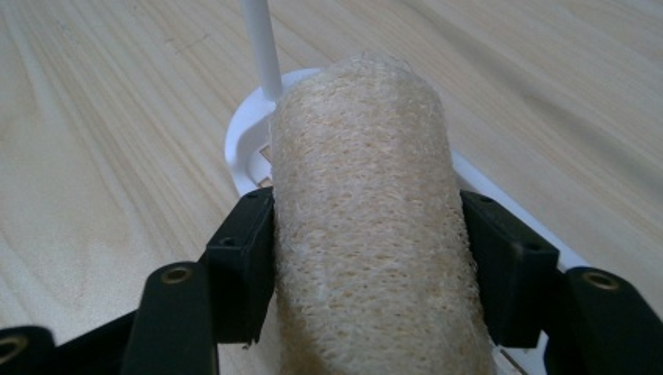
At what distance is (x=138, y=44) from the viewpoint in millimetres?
161

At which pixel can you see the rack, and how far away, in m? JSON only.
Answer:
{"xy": [243, 146], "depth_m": 0.123}

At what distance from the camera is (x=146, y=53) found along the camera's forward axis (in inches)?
6.21

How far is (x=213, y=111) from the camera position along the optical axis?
0.473 feet

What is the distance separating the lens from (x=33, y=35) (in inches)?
6.39

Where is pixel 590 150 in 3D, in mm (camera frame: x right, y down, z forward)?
(107, -15, 139)

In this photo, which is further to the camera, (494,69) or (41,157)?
(494,69)

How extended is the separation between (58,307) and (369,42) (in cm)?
16.2

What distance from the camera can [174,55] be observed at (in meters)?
0.158

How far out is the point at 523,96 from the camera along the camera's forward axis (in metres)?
0.151

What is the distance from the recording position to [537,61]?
0.524ft

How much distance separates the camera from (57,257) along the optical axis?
117 mm

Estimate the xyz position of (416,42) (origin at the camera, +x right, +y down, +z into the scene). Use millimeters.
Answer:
(41, -70, 164)

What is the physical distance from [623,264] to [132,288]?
6.70 inches

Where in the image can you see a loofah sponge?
(368, 203)

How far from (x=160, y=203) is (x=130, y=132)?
37 millimetres

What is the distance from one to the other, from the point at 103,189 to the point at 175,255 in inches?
1.61
